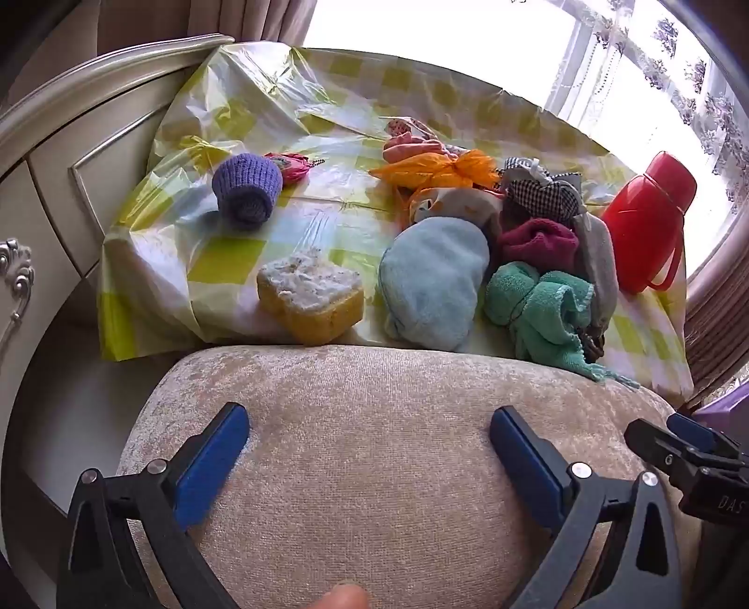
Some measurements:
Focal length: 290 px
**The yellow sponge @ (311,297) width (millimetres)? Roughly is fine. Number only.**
65

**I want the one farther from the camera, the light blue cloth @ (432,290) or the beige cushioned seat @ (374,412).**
light blue cloth

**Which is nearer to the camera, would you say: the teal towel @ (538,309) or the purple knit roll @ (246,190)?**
teal towel

